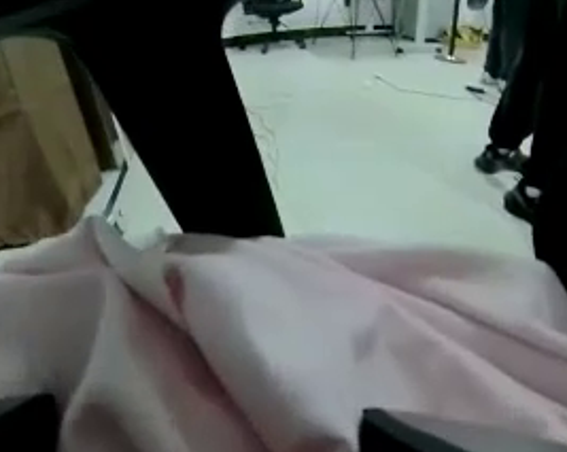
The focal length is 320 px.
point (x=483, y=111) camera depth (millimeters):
1709
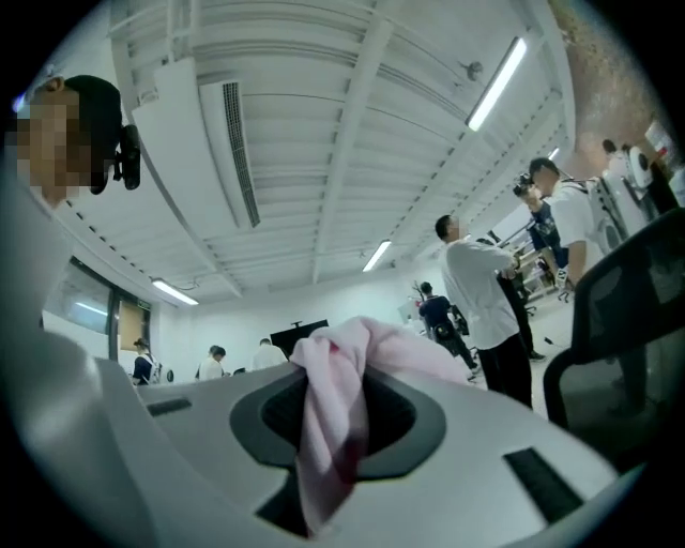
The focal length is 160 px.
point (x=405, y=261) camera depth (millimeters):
4945
